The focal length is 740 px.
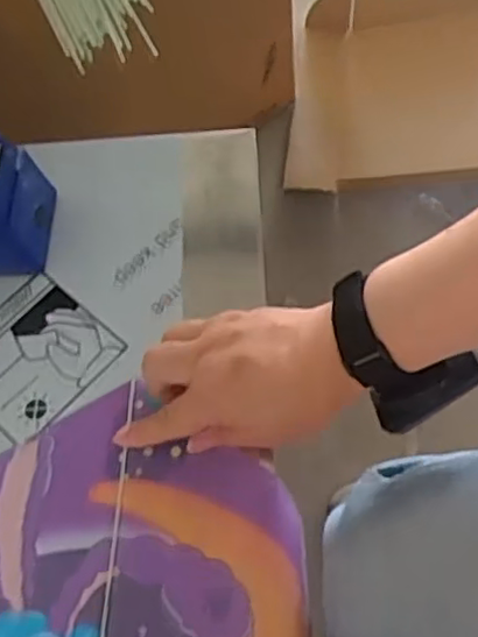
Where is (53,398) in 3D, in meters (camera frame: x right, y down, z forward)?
(-0.121, 0.050, 0.511)

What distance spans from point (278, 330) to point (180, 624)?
176mm

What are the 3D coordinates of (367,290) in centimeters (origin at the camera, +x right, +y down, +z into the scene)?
(7.2, -1.6, 40.9)

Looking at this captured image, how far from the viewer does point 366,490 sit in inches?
17.91

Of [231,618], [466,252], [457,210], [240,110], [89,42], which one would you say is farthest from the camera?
[457,210]

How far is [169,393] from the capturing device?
482mm

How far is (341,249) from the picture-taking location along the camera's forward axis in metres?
1.092

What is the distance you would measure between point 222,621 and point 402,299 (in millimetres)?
214

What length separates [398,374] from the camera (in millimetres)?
411

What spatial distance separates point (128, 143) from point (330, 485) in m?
0.506

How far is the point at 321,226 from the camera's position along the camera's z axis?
3.543ft

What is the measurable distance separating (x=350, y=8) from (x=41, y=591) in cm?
94.3

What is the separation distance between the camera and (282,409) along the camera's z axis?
1.408 feet

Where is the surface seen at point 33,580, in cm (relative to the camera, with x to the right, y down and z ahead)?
(-11.9, 15.0, 47.3)

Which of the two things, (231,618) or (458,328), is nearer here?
(458,328)

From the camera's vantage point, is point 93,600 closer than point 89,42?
Yes

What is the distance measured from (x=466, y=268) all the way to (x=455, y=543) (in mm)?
138

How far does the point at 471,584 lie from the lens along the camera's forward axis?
1.235 feet

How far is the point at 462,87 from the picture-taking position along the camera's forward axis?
111.5 centimetres

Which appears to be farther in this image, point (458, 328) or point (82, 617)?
point (82, 617)

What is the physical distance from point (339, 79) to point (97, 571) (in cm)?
90.6

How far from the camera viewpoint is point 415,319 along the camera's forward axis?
0.394 m

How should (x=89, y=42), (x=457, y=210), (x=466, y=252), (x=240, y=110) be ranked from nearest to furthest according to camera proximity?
(x=466, y=252) → (x=89, y=42) → (x=240, y=110) → (x=457, y=210)
